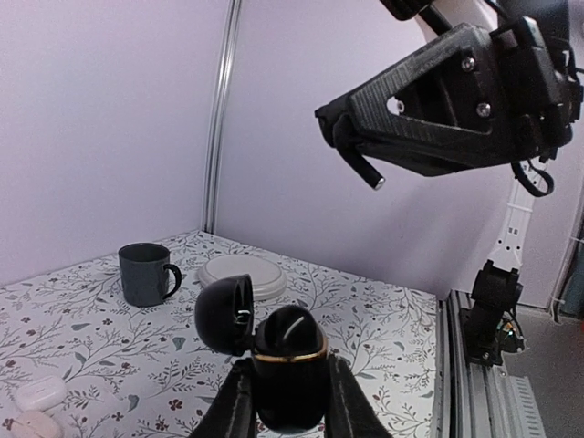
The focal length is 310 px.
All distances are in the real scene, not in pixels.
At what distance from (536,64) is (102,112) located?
2.316ft

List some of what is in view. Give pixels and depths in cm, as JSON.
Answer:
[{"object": "dark grey mug", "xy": [146, 274], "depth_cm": 45.5}, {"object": "small black earbud", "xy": [363, 164], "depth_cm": 12.0}, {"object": "flat white plate", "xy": [248, 265], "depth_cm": 65.4}]

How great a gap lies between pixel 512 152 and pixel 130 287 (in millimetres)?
523

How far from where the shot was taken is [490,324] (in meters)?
0.45

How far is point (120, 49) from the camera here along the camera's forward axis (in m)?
0.55

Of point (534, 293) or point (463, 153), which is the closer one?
point (463, 153)

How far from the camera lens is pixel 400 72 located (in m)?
0.11

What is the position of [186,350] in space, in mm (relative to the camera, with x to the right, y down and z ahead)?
(-143, 188, 389)

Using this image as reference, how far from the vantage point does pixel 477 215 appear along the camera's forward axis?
646 millimetres

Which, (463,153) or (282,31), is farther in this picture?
(282,31)

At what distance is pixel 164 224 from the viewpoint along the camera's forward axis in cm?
81.1

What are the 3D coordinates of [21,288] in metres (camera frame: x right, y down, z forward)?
(-0.495, 0.136, 0.417)

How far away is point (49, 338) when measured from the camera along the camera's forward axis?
328 millimetres

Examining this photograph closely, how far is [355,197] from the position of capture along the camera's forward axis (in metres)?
0.77

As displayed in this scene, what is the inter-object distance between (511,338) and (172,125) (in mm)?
926

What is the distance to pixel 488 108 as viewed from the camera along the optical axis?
109mm

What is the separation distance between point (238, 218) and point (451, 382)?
2.393 ft

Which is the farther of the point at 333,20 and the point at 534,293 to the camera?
the point at 333,20
